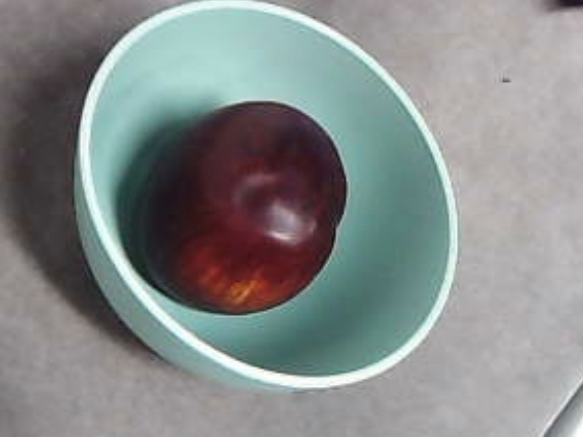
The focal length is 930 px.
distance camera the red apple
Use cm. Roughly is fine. 27 cm.
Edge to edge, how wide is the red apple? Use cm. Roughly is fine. 6 cm.
